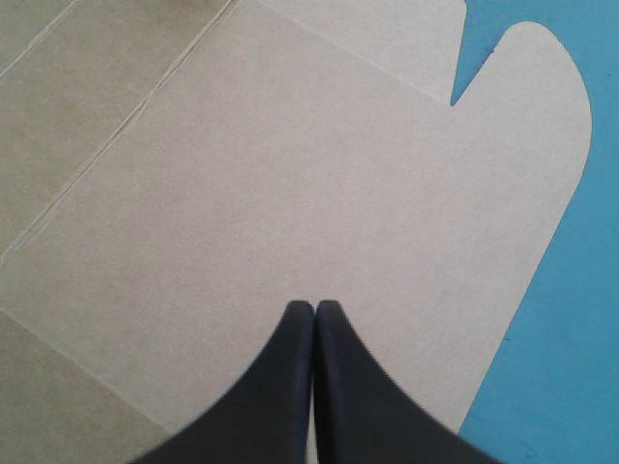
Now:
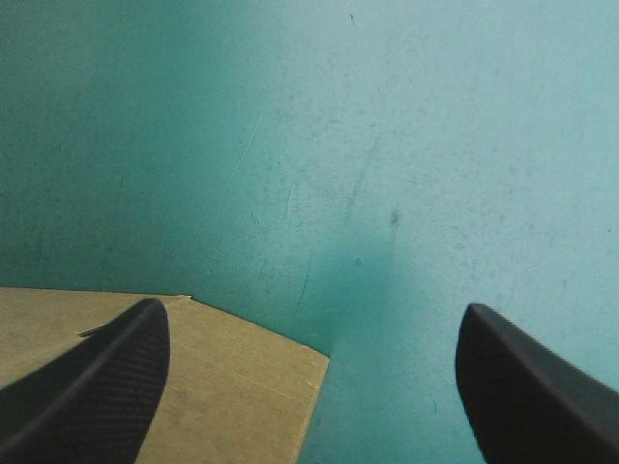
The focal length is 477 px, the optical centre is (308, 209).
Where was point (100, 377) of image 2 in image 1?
on the gripper
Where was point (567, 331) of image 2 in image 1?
[569, 140]
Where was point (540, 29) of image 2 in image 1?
out of view
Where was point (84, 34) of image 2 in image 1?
out of view
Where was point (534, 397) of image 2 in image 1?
on the gripper
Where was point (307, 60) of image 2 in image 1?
out of view
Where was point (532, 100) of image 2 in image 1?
out of view
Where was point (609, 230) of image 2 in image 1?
[608, 75]
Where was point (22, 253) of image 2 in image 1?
out of view
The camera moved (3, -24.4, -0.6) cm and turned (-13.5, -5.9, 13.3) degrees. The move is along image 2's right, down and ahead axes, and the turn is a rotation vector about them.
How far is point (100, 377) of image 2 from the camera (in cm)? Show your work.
Match in image 1: it moves with the camera, so can't triangulate
Depth ~ 8.6 cm
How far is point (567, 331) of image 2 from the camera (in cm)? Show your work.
Match in image 1: (569, 140)
Lens distortion: small
With the camera's turn undone = (569, 140) rotated by (13.5, 5.9, -13.3) degrees = (622, -65)
Parallax in y = -65 - 331 = -396 px
Pixels from centre = -65 - 209 = -274 px
Depth = (focal length * move down - pixels from centre * move ahead) / parallax = (477 * (-24.4) - (-274) * (-0.6)) / (-396) = (-11638.8 - 164.4) / (-396) = -11803.2 / (-396) = 29.8 cm
